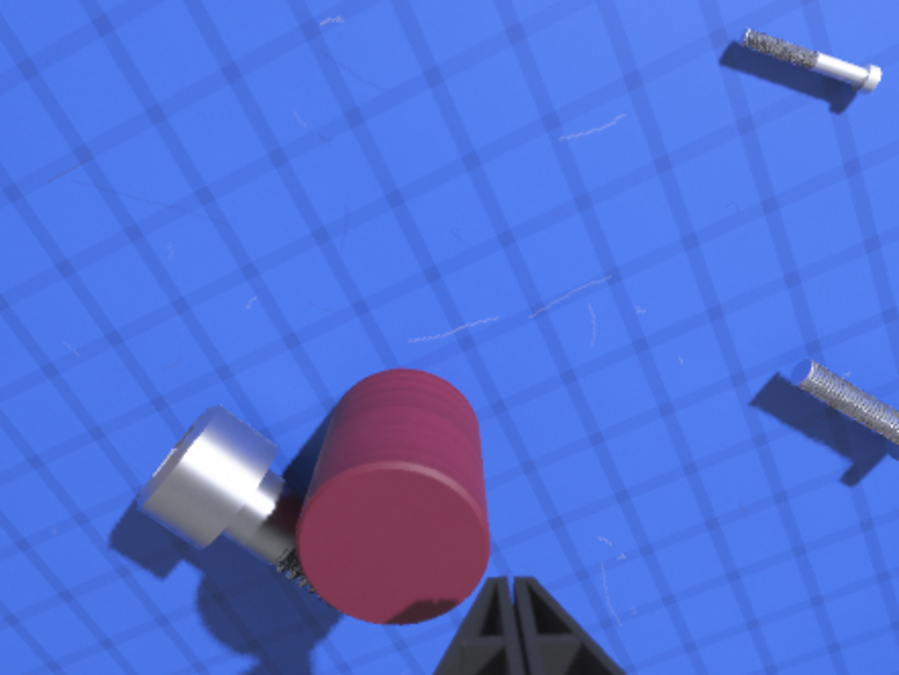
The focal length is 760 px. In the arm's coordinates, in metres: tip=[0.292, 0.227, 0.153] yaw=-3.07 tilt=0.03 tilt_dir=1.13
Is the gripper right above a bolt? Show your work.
Bolt: pixel (227, 492)
Where the gripper would land: (489, 437)
Error right in the image ≈ -0.049 m
Error up in the image ≈ 0.002 m
Image right, in the arm's axes = (cos(yaw), sin(yaw)) = (cos(-3.07), sin(-3.07)) = (-0.997, -0.072)
Image up, in the arm's axes = (-sin(yaw), cos(yaw)) = (0.072, -0.997)
Move = error right * image right + error up * image up = -0.049 * (-0.997, -0.072) + 0.002 * (0.072, -0.997) = (0.049, 0.002) m
Target = tip + move = (0.292, 0.227) + (0.049, 0.002) = (0.341, 0.229) m
Length of the move = sqrt(0.049^2 + 0.002^2) = 0.049 m
Lined up (within 0.02 m)? 0.049 >= 0.02, so no
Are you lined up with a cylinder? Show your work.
Cylinder: pixel (396, 502)
Where the gripper would land: (489, 437)
Error right in the image ≈ -0.016 m
Error up in the image ≈ 0.009 m (measured parallel to the ground, though from here the point appears below the landing spot)
Image right, in the arm's axes = (cos(yaw), sin(yaw)) = (cos(-3.07), sin(-3.07)) = (-0.997, -0.072)
Image up, in the arm's axes = (-sin(yaw), cos(yaw)) = (0.072, -0.997)
Move = error right * image right + error up * image up = -0.016 * (-0.997, -0.072) + 0.009 * (0.072, -0.997) = (0.017, -0.008) m
Target = tip + move = (0.292, 0.227) + (0.017, -0.008) = (0.309, 0.219) m
Length of the move = sqrt(0.017^2 + (-0.008)^2) = 0.019 m
Lined up (within 0.02 m)? 0.019 < 0.02, so yes
